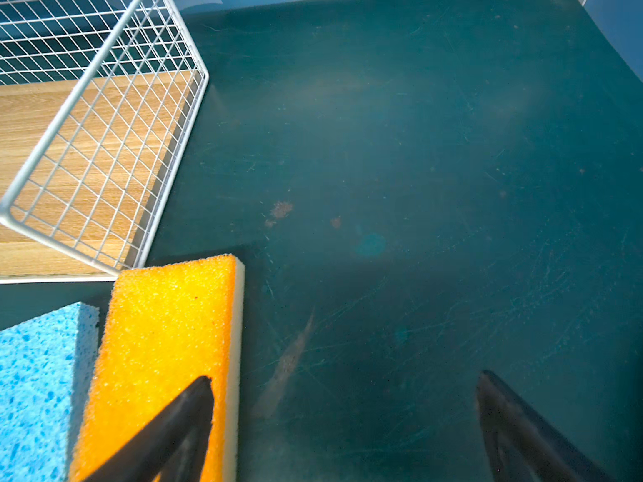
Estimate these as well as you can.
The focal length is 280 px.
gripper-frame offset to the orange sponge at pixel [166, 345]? left by 9.4 cm, then down by 3.1 cm, then forward by 4.9 cm
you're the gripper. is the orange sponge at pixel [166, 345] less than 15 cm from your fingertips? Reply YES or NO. YES
